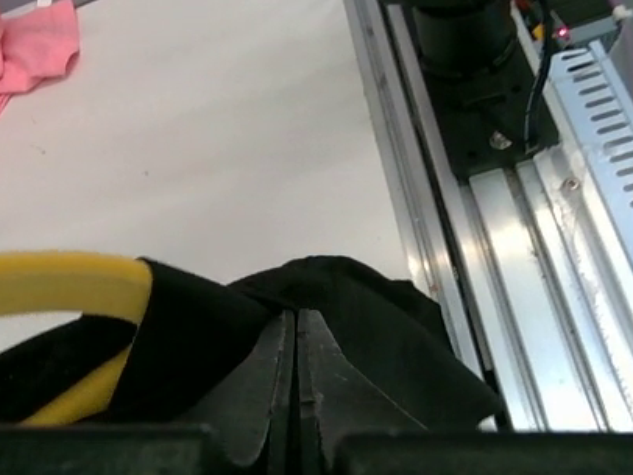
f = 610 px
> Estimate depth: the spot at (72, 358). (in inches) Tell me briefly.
I'd say 4.9 inches.
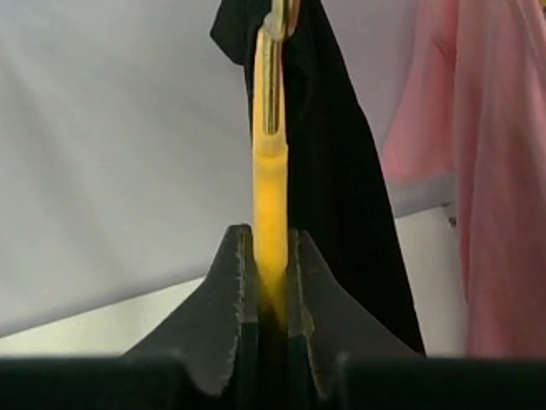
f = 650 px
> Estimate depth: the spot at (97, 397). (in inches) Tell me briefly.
I'd say 1.3 inches.
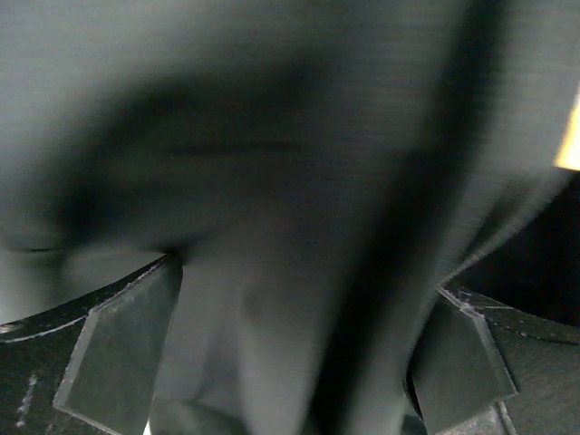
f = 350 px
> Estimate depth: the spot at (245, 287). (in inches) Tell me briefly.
I'd say 5.1 inches.
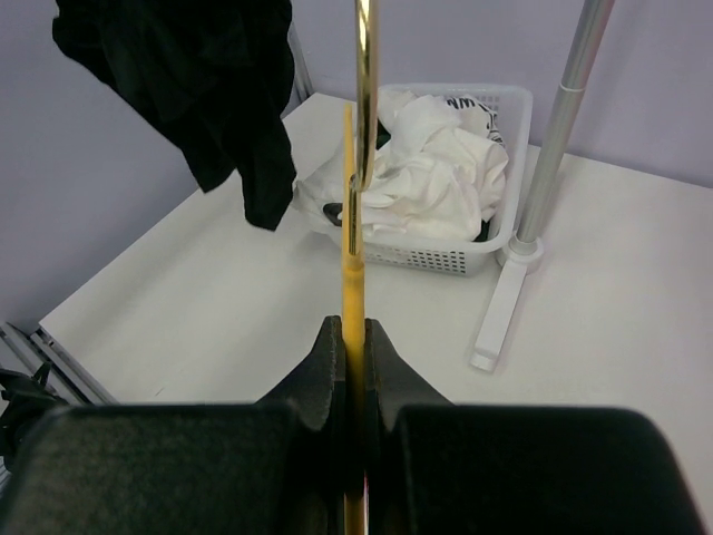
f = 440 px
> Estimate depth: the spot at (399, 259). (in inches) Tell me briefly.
I'd say 23.4 inches.
